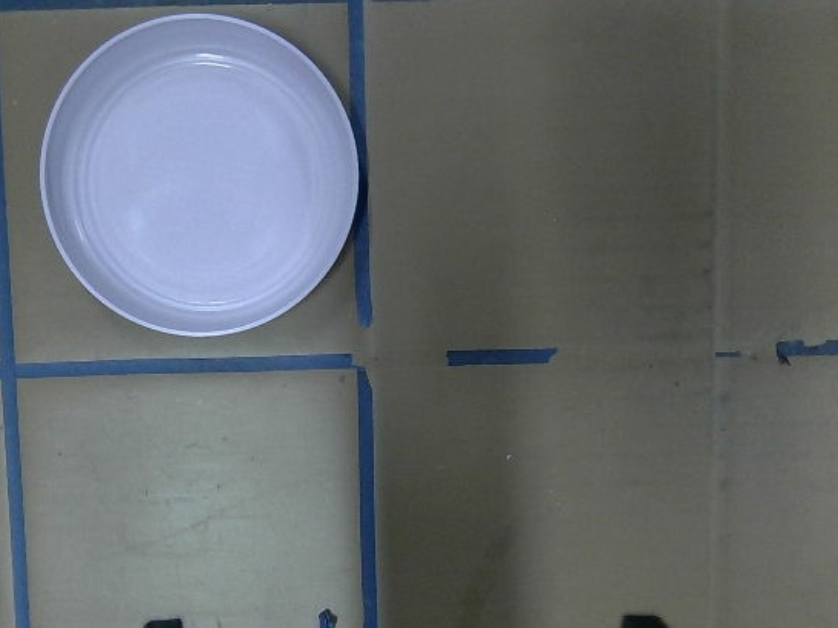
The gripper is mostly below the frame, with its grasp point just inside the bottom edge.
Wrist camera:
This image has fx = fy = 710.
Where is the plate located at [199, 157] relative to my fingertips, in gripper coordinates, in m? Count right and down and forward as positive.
(-0.112, -0.164, 0.324)
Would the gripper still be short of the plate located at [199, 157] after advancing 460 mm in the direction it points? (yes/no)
no
